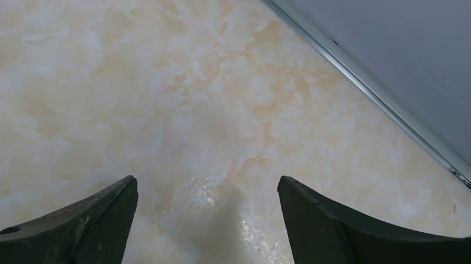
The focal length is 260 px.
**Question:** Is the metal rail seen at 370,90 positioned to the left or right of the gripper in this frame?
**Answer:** Right, as far as I can tell.

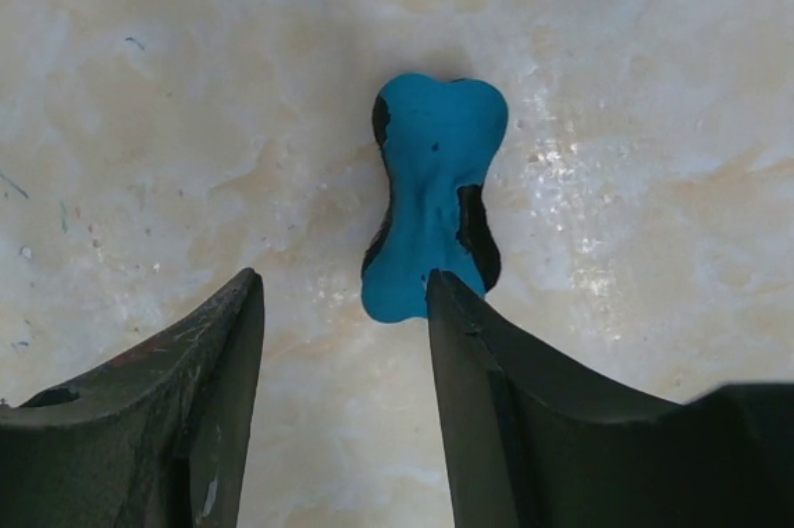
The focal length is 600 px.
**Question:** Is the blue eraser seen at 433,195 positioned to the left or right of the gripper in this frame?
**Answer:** Right, as far as I can tell.

